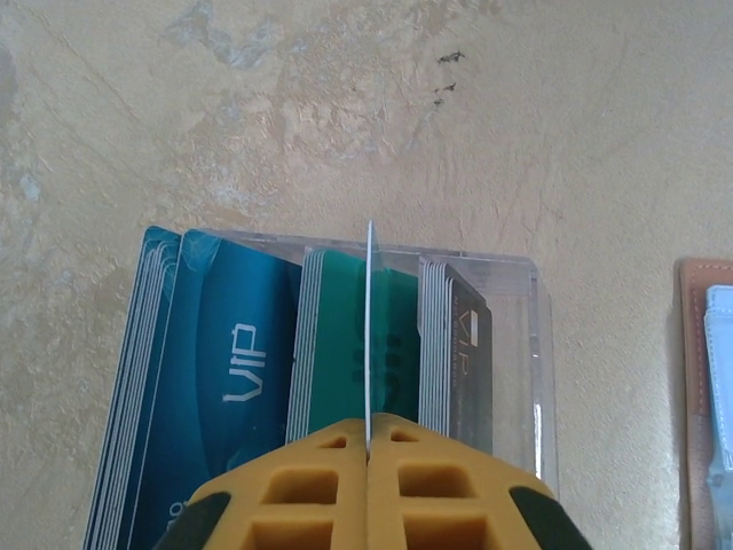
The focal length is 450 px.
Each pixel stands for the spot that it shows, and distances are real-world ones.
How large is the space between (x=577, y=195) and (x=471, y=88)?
0.068 metres

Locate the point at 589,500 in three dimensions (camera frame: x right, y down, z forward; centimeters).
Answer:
(8.0, 8.0, 15.5)

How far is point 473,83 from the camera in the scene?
203 mm

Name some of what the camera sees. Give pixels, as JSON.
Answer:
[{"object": "clear stand", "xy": [510, 287]}]

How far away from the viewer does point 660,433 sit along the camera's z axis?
15.8 centimetres

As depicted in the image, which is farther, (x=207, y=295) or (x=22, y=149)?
(x=22, y=149)

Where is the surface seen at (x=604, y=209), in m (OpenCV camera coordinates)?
(0.100, -0.026, 0.182)

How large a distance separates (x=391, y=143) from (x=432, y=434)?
0.480 feet

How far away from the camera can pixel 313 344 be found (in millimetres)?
114

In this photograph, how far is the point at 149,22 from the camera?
23.1cm

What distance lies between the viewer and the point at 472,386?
0.135 meters

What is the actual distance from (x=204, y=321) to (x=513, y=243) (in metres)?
0.125

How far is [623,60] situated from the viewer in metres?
0.200

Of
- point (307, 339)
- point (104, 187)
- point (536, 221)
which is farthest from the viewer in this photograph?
point (104, 187)

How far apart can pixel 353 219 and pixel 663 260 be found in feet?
0.411

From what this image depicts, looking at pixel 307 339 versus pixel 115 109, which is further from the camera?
pixel 115 109

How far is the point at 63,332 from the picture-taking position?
0.621 ft

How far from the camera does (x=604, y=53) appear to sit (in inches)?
7.93
